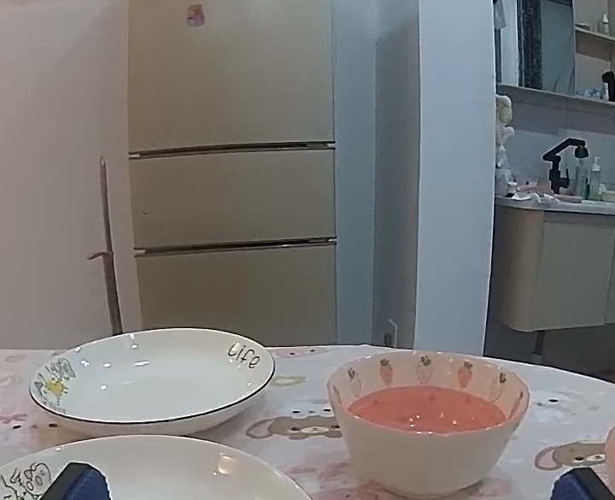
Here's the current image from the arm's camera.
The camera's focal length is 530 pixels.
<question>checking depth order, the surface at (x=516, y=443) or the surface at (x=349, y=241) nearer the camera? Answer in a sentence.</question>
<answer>Checking the surface at (x=516, y=443) against the surface at (x=349, y=241), the one with less depth is the surface at (x=516, y=443).</answer>
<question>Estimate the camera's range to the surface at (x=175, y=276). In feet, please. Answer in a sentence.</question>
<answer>From where the picture was taken, the surface at (x=175, y=276) is about 4.2 feet away.</answer>
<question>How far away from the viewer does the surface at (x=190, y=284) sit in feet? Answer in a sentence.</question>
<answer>The distance between the camera and the surface at (x=190, y=284) comes out to 4.3 feet.</answer>
